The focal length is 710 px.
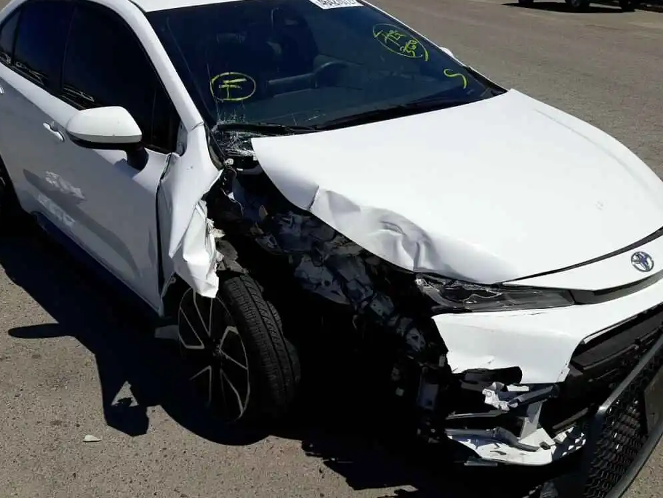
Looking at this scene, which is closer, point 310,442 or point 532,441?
point 532,441

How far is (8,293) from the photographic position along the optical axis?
4216 mm

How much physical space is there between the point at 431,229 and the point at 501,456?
765 millimetres

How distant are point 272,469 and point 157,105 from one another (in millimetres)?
1624

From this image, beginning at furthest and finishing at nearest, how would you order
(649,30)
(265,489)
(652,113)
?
(649,30) > (652,113) > (265,489)

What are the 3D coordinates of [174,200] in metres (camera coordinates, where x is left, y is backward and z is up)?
(0.61, -2.75, 0.19)

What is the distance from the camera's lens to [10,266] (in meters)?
4.58

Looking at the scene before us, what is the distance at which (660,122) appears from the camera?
759 centimetres

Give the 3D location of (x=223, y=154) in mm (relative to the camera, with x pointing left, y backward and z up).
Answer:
(432, -2841, 379)

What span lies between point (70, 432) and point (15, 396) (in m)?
0.43

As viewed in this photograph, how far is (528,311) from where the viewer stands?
224cm

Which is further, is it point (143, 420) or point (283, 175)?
point (143, 420)

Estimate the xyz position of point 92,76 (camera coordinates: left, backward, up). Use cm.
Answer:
(120, -356, 86)

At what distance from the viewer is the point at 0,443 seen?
9.74ft

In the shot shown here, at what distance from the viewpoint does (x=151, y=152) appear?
306 centimetres

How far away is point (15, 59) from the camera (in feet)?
14.4

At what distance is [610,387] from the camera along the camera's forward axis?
91.8 inches

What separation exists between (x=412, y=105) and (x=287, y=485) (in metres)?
1.77

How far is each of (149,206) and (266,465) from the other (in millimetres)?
1177

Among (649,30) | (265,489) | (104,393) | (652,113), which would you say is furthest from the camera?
(649,30)

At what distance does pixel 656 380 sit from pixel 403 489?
3.27 ft

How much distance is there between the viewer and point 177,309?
313 centimetres
